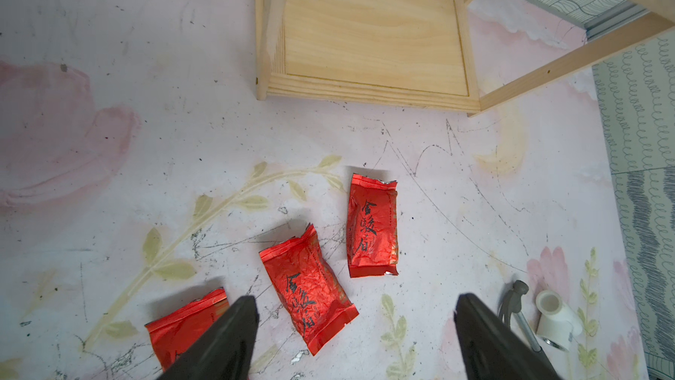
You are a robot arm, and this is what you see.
[request] Tell me whether the jaws would still fall short of the red tea bag near (174, 332) once pushed 0.09 meters along their axis.
[reply] No.
[request] What is the full left/right, up/down, forward/back move of the jaws toward the small white fitting? A rough figure will do.
[reply] 0.28 meters right; 0.25 meters down; 0.16 meters forward.
[request] Tell me the sideways offset of the red packet near (312, 296) relative to the end effector. A rough figure will do.
[reply] 0.04 meters left.
